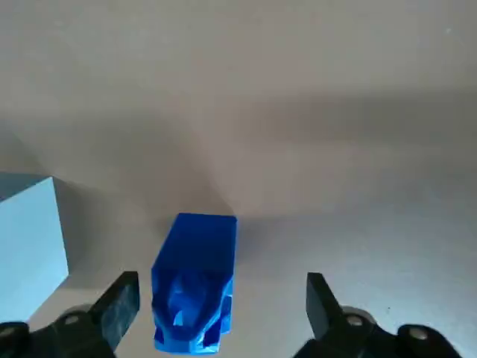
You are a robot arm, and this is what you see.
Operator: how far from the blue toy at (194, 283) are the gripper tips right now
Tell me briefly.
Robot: 1.6cm in a straight line.
